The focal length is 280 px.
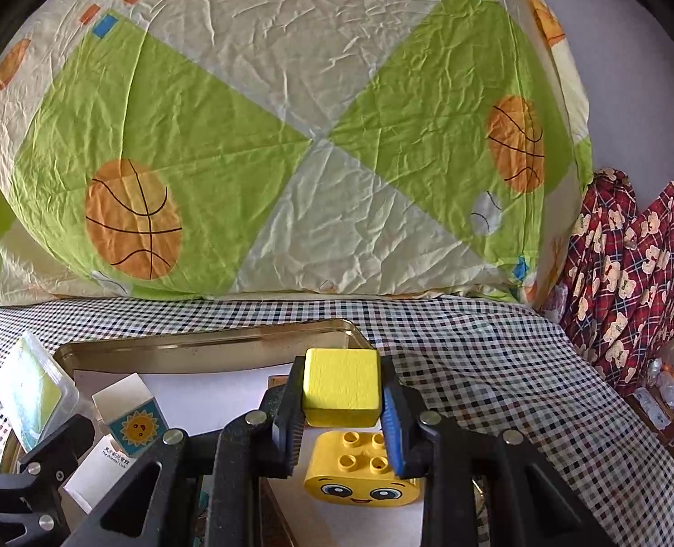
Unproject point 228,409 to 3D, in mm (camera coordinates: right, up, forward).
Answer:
(-87, -106, 189)

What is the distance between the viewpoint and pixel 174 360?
205 mm

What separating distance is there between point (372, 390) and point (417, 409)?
0.020 metres

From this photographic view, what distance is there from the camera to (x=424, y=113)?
0.305 m

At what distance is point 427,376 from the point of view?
24.9 cm

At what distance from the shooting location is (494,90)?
30.3 centimetres

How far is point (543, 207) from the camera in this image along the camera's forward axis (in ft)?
1.198

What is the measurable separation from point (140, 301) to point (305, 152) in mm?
321

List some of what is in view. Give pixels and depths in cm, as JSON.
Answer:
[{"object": "yellow smiley brick", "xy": [364, 471], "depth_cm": 11.1}, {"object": "white sun-print box", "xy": [131, 422], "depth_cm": 10.9}, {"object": "yellow cube", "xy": [341, 383], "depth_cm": 9.7}]

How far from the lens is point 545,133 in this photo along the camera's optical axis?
0.340 metres

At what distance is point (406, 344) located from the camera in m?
0.295

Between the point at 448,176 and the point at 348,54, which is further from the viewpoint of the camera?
the point at 448,176

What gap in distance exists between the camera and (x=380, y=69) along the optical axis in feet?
0.906

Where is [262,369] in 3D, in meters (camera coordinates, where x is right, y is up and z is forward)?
(-0.068, -0.087, 0.236)

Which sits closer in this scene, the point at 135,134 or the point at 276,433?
the point at 276,433

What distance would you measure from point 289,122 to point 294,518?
1.173ft

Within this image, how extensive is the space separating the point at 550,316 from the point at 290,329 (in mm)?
561

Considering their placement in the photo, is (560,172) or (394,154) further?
(560,172)
